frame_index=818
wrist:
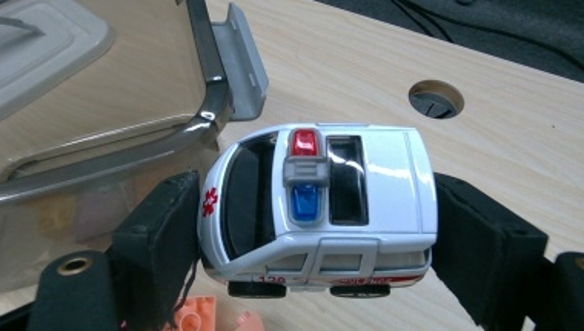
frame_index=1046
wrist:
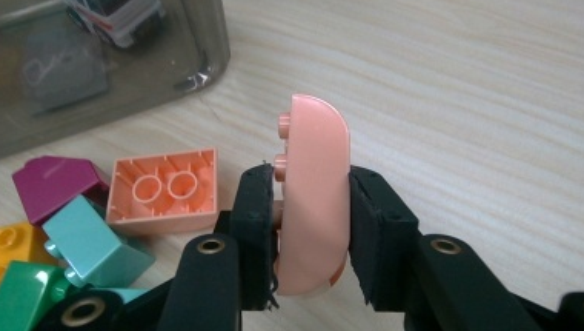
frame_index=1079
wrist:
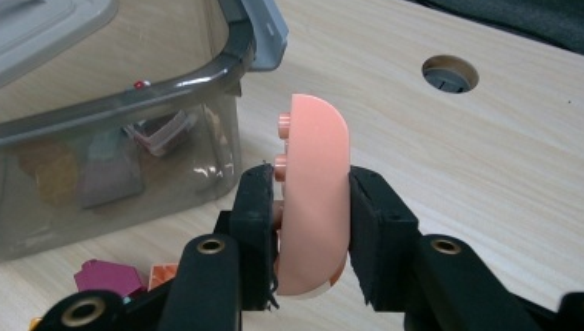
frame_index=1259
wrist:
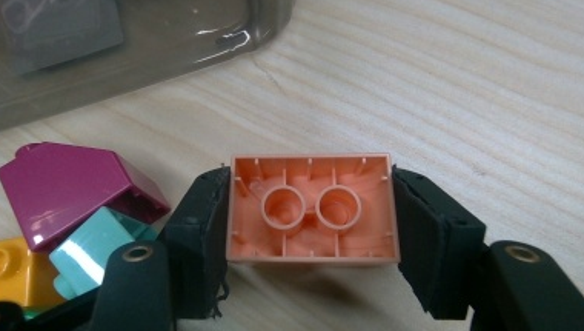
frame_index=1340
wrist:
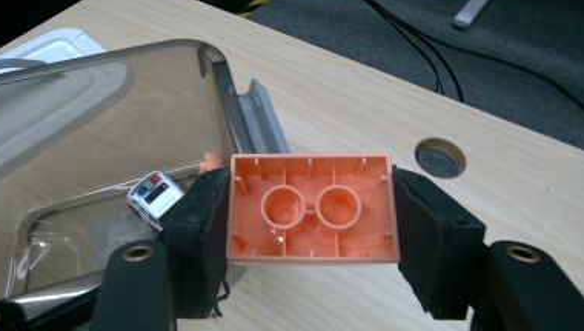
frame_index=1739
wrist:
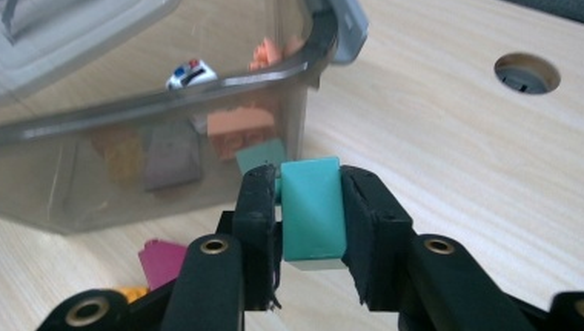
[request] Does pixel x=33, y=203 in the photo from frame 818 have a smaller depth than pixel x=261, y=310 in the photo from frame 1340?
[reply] Yes
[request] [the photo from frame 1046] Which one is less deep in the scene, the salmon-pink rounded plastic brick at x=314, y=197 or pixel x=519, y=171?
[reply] salmon-pink rounded plastic brick at x=314, y=197
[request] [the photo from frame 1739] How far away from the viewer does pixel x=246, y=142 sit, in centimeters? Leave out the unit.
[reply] 17.6
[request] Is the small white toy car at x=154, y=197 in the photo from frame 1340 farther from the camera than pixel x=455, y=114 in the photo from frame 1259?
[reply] Yes
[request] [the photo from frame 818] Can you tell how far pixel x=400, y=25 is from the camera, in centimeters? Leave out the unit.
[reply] 138.7
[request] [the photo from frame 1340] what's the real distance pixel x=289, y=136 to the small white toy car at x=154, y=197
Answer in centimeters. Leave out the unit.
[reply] 15.1
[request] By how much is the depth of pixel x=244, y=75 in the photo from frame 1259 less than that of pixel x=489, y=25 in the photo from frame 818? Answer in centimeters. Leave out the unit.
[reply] 122.6
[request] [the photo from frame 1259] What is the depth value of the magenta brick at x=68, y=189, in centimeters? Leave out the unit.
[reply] 9.1
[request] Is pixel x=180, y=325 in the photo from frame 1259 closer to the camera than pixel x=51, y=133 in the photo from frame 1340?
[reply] Yes
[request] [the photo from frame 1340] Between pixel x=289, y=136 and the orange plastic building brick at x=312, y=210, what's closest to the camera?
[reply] orange plastic building brick at x=312, y=210
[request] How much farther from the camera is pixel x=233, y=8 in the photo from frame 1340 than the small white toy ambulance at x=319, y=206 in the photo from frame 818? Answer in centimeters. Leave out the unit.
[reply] 149.1
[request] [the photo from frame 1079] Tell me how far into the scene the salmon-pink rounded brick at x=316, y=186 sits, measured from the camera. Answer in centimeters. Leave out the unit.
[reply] 10.4
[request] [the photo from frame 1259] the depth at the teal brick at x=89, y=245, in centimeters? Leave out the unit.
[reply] 8.5
